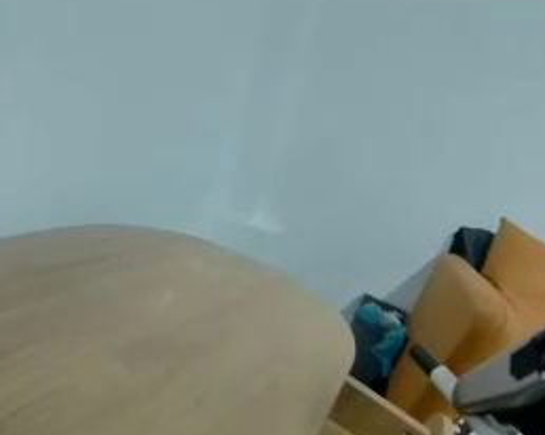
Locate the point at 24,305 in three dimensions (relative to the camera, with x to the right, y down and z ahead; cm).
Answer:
(-23.7, 6.7, 24.4)

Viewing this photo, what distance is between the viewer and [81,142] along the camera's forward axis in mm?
627

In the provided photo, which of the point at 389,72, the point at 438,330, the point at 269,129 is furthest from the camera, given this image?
the point at 269,129

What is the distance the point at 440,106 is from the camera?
3.470ft

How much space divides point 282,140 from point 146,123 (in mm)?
546

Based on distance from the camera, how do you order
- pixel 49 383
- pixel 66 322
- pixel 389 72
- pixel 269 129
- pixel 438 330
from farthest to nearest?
pixel 269 129 → pixel 389 72 → pixel 438 330 → pixel 66 322 → pixel 49 383

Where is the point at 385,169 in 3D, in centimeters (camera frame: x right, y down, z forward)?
(37.7, -17.0, 112.3)

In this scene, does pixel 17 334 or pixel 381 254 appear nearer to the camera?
pixel 17 334

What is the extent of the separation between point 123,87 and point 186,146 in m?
0.29

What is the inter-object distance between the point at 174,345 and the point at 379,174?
3.328 feet

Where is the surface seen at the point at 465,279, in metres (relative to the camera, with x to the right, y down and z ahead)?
(0.418, 0.107, 0.650)

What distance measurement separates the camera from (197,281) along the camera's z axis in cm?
40.4

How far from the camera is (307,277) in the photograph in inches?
48.53

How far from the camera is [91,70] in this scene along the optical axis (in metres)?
0.61

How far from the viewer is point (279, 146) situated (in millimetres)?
1227

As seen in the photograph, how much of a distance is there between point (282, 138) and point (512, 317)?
3.090 ft

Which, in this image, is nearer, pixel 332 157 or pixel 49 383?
pixel 49 383

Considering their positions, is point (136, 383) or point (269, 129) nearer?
point (136, 383)

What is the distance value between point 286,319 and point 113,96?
0.62 meters

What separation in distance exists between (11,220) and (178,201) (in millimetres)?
531

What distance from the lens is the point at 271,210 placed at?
1.25 m

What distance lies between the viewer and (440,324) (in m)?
0.63

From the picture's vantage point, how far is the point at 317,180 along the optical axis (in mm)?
1194
